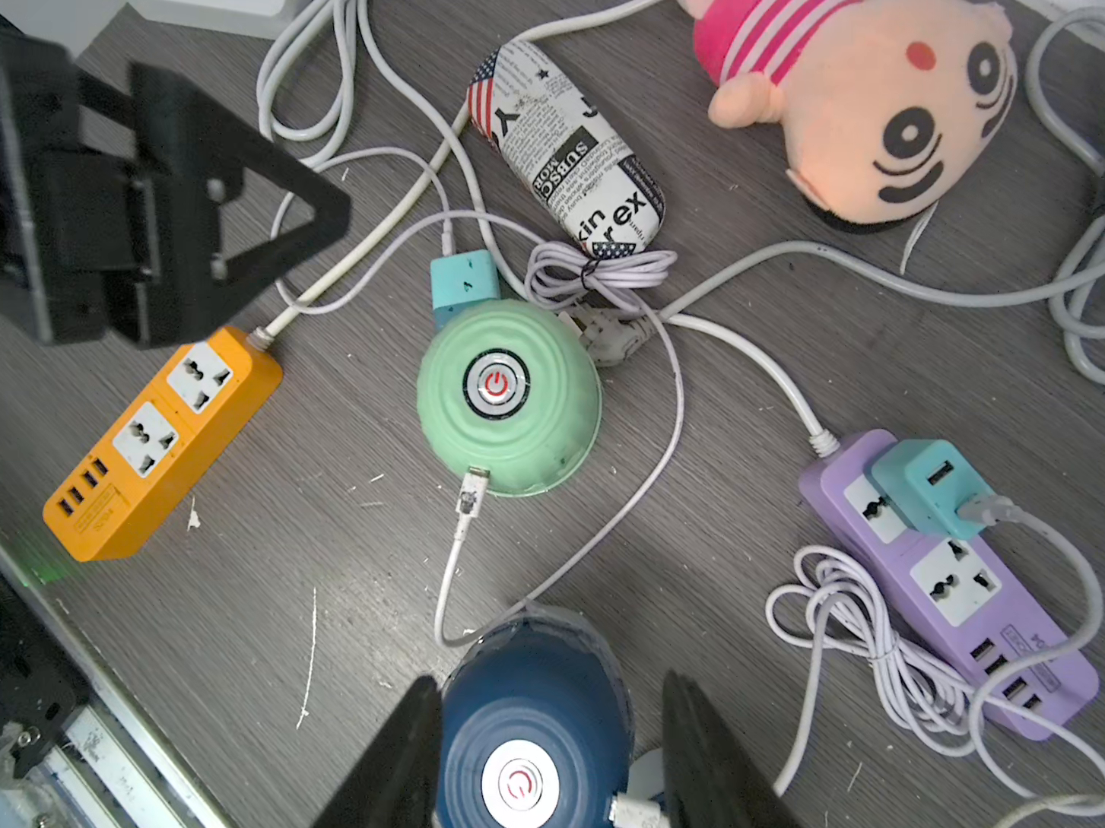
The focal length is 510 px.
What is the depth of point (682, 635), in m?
0.30
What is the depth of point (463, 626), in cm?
31.4
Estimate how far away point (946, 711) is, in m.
0.27
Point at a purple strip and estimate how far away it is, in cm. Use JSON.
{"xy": [965, 579], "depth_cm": 26.4}
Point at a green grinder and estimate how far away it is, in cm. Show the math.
Position in the image: (510, 398)
Edges: (426, 353), (594, 440)
Span in pixels = √((594 − 426)² + (440 − 353)²) = 189 px
Actual span ≈ 8.1 cm
Depth = focal length × actual span / span in pixels = 510 × 8.1 / 189 = 21.9 cm
